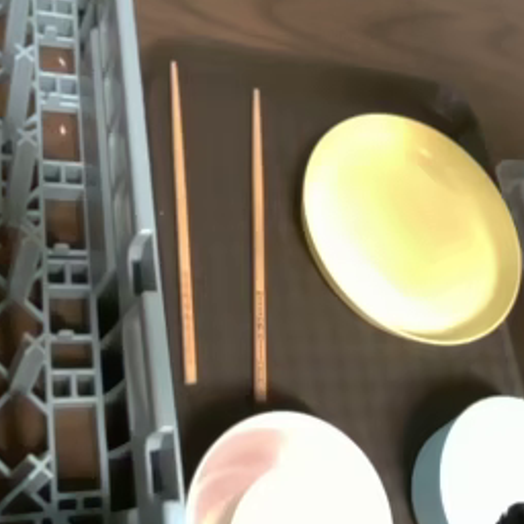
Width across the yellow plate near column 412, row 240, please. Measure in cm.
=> 18.4 cm.
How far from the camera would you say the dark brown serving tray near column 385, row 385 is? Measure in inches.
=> 17.7 in.
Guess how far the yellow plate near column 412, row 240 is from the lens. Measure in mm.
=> 497 mm.
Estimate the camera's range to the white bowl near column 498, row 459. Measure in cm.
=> 44.2 cm.
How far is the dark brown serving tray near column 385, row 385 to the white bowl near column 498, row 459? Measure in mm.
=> 88 mm.
